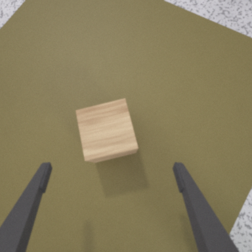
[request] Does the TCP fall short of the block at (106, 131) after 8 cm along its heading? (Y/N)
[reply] N
